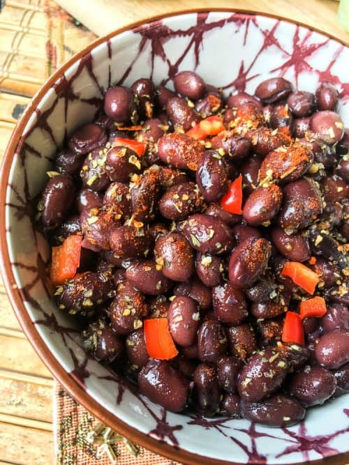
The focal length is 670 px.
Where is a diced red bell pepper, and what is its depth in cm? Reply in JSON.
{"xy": [65, 259], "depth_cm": 14.9}
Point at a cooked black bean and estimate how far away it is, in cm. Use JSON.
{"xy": [273, 411], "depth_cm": 13.7}
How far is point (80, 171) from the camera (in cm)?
15.8
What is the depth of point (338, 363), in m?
0.142
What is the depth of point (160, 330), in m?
0.144
